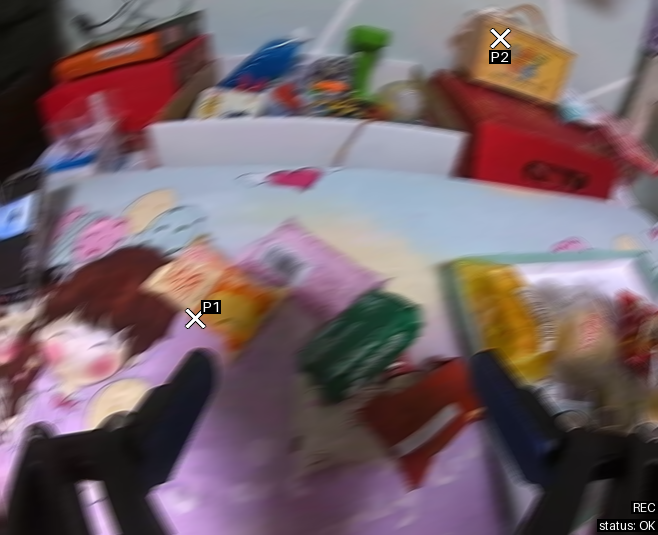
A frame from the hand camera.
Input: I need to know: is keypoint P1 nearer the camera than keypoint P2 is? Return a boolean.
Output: True
